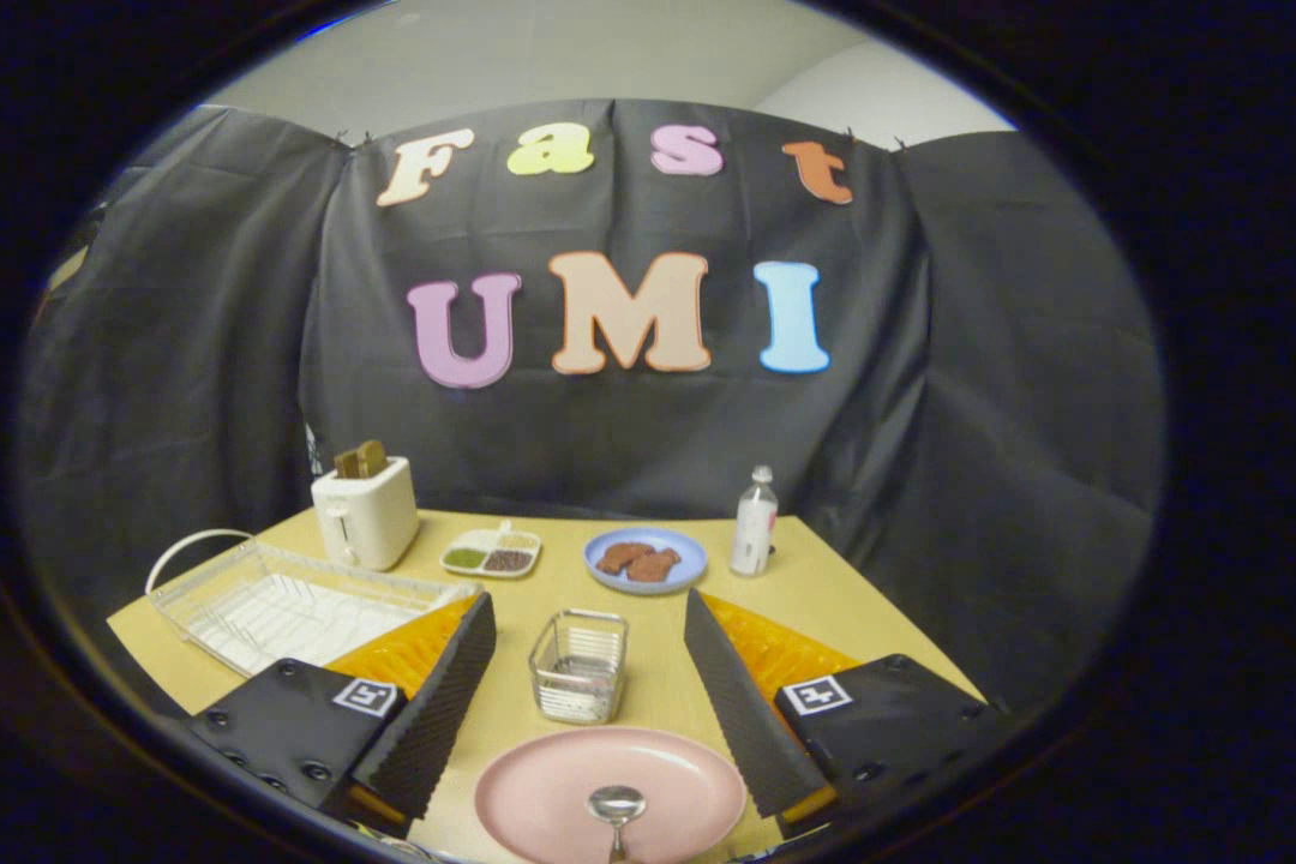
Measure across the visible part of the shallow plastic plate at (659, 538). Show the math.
Actual size ≈ 20.3 cm
Edges: (585, 561), (706, 561)
Size in the image = 706 − 585 = 121 px
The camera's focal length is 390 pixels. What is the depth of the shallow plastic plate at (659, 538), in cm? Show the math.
Depth = focal length × actual size ÷ size in the image = 390 × 20.3 ÷ 121 = 65.4 cm
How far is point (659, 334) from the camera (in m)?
0.839
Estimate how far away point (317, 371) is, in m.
0.907
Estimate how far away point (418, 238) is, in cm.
83.3
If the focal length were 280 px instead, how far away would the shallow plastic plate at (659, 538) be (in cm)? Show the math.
Depth = focal length × actual size ÷ size in the image = 280 × 20.3 ÷ 121 = 47.0 cm
